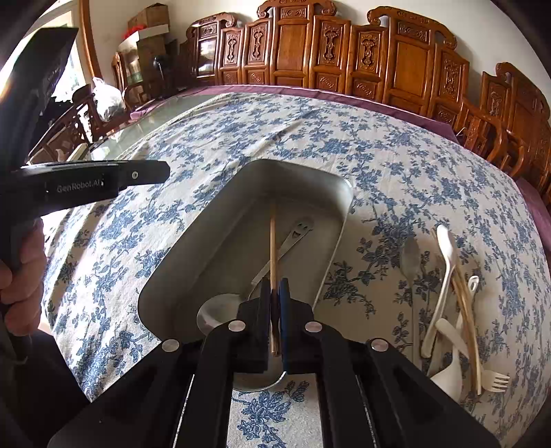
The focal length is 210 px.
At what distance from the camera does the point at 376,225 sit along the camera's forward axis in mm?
233

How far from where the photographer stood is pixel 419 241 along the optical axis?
0.702 feet

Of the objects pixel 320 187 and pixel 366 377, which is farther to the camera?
pixel 320 187

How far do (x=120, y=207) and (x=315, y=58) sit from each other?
1.248 metres

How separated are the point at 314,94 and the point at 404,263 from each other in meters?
1.056

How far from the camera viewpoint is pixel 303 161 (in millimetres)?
319

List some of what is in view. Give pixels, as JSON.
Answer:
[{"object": "rectangular steel tray", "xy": [345, 203]}]

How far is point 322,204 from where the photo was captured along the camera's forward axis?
0.785 ft

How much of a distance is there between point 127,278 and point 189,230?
119 millimetres

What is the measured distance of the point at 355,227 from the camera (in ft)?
0.764

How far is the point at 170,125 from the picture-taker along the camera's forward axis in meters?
0.490

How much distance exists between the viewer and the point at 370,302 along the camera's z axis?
177 millimetres

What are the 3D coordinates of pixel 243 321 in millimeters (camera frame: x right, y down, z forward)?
(-13, 37, 83)

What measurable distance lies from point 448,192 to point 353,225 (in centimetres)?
21.7

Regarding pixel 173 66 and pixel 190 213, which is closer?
pixel 190 213

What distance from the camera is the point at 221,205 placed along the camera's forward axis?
0.684ft

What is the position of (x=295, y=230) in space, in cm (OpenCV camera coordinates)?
(2.3, -0.3, 23.0)
